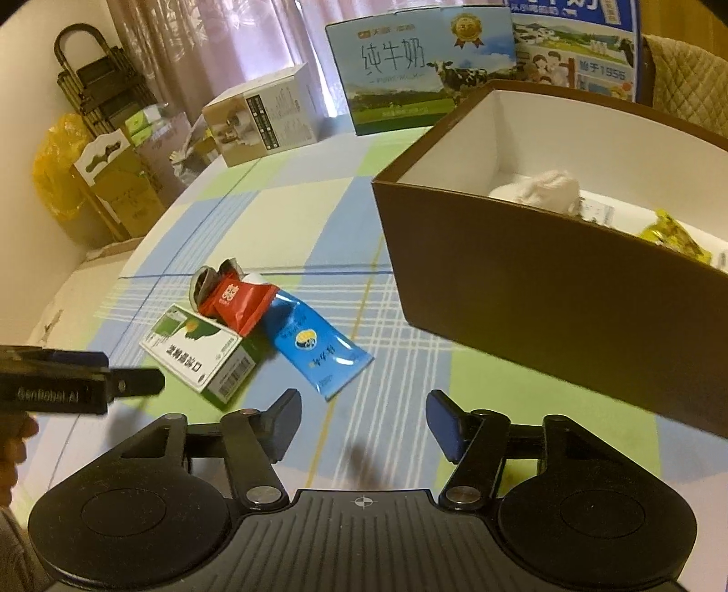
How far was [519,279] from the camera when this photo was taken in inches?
6.18

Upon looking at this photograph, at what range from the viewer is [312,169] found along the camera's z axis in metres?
0.467

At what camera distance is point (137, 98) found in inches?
51.47

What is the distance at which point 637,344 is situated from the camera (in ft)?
0.437

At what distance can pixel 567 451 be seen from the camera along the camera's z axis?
72 mm

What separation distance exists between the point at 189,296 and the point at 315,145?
1.217 feet

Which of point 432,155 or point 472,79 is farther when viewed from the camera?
point 472,79

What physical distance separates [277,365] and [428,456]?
13.4 centimetres

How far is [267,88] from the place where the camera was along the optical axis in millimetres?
448

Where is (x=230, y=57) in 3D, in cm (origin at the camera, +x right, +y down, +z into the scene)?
(-62.9, -121.3, 117.3)

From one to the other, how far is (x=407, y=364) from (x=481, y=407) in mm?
60

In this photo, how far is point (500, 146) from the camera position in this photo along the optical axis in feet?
1.077

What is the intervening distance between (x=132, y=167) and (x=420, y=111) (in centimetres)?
103.7

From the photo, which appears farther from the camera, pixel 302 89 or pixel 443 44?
pixel 302 89

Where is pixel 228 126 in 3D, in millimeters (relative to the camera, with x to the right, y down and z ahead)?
(-238, -332, 499)

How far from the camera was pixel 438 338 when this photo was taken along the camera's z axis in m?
0.240

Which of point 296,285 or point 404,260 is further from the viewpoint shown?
point 296,285

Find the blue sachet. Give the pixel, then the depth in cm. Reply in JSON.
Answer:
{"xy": [318, 348], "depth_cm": 25.4}
